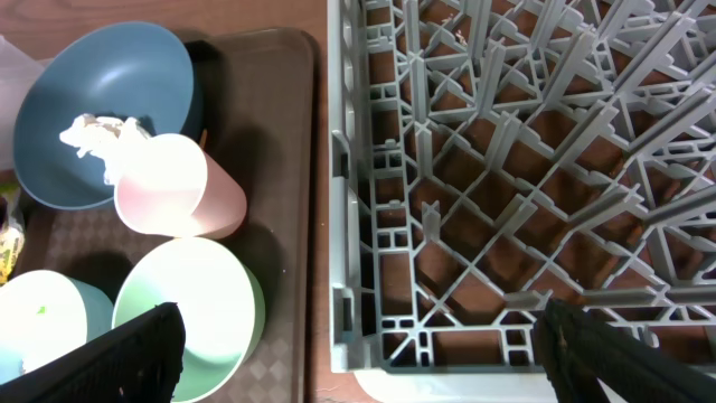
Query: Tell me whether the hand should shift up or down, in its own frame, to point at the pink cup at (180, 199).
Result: Go down.
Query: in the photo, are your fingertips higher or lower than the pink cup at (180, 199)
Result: The fingertips are lower in the photo.
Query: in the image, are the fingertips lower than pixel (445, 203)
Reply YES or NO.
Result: YES.
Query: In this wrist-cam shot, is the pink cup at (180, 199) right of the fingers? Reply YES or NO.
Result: NO.
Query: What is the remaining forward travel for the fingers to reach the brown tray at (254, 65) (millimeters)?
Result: Looks like 335 mm.
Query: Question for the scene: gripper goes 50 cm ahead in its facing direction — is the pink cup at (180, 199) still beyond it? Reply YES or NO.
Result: NO.
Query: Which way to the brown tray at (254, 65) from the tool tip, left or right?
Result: Left, judging by the image.
